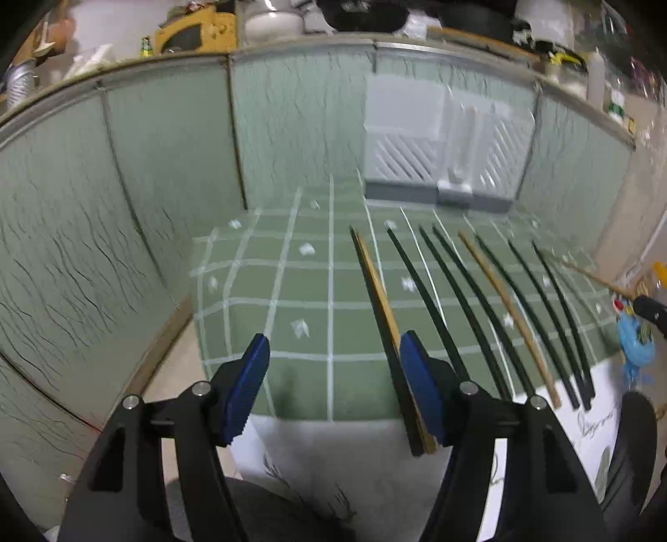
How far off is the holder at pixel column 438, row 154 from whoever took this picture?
11.2 in.
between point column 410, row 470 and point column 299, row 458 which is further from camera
Point column 299, row 458.
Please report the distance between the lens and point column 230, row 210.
33.2 in.
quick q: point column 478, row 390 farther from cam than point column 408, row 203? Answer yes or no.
No.
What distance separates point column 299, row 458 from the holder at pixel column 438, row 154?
13.9 in.
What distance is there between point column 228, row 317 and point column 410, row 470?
7.4 in.
